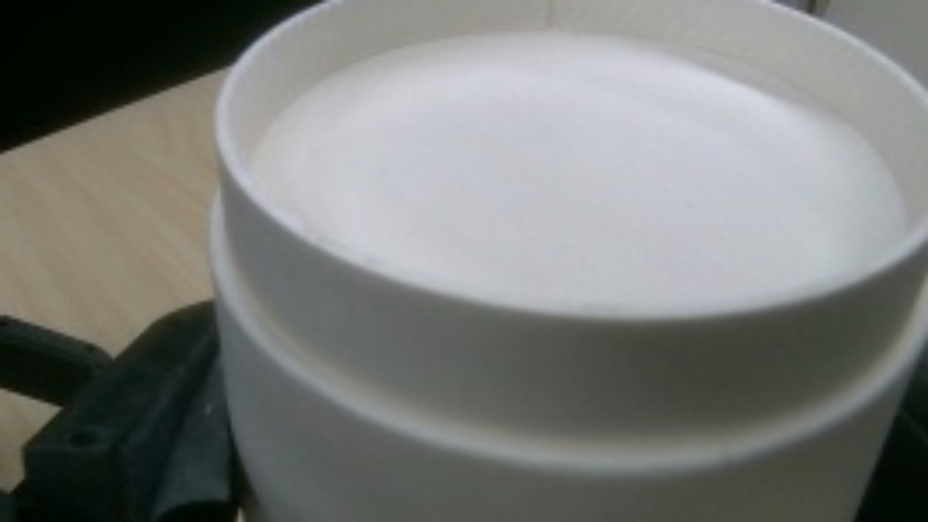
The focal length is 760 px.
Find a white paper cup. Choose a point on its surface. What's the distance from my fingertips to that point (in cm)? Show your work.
Where the fingertips would meet: at (517, 331), depth ≈ 11.2 cm
White paper cup: at (558, 457), depth ≈ 5.1 cm
Ahead = object depth − fingertip depth = 5.1 − 11.2 = -6.1 cm
Right of the fingertips ≈ -0.2 cm
Down from the fingertips ≈ 0.5 cm
Straight-line distance = √(ahead² + right² + down²) = √((-6.1)² + (-0.2)² + 0.5²) = 6.1 cm
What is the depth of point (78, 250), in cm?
37.6
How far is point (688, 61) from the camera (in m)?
0.089
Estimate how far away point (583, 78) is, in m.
0.086
